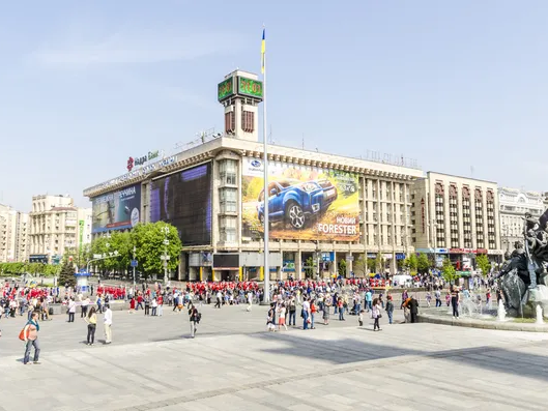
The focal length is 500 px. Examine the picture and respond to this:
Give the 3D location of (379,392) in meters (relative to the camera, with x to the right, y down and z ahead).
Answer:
(2.25, 4.00, 10.63)

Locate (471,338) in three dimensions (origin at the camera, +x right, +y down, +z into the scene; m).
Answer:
(7.56, 5.08, 19.09)

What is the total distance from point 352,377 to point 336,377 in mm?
401

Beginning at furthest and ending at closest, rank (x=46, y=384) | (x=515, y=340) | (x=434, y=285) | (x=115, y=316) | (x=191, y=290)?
(x=434, y=285) → (x=191, y=290) → (x=115, y=316) → (x=515, y=340) → (x=46, y=384)

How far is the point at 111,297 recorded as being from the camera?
44269 mm

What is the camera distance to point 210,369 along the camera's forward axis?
13.7m

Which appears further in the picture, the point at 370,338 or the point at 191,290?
the point at 191,290

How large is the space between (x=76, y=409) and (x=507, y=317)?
2141 centimetres

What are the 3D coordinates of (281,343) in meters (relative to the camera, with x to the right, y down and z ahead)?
(0.27, 5.14, 18.53)

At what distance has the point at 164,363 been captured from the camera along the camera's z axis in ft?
47.3

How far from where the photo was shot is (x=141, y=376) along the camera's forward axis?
1273cm

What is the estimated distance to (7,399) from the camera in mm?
10457

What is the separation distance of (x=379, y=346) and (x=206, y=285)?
34.4 meters

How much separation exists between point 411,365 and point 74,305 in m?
22.2

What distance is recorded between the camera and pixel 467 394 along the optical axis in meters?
10.5

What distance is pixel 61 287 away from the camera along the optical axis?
2745 inches

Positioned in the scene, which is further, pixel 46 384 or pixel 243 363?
pixel 243 363

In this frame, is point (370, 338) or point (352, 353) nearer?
point (352, 353)

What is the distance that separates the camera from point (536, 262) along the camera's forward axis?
24.4 metres

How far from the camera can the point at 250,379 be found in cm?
1223

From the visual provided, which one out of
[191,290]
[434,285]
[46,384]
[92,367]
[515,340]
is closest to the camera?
[46,384]

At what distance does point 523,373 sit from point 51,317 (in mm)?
29395

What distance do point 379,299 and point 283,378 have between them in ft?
46.3
